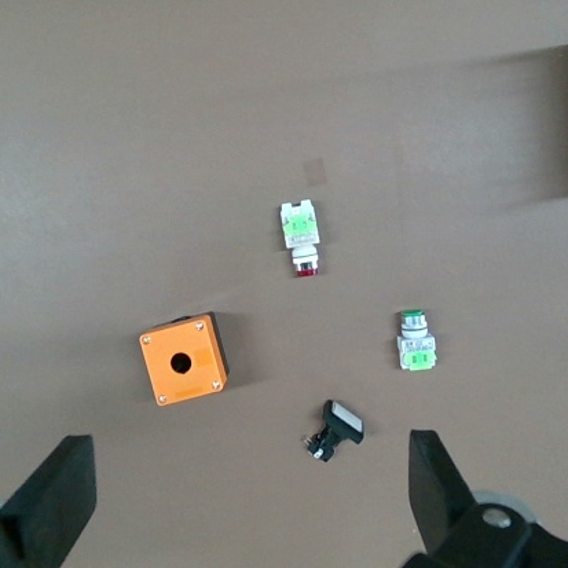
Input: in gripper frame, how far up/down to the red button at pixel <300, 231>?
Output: Go 3.8 centimetres up.
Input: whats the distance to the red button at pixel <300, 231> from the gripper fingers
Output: Close to 42.9 centimetres.
